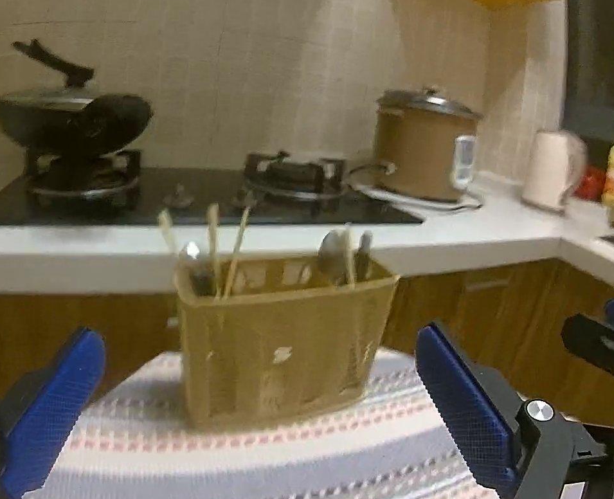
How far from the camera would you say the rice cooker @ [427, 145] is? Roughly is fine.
~33 inches
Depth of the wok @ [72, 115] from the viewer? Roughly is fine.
~18 inches
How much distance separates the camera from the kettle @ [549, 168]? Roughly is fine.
~39 inches
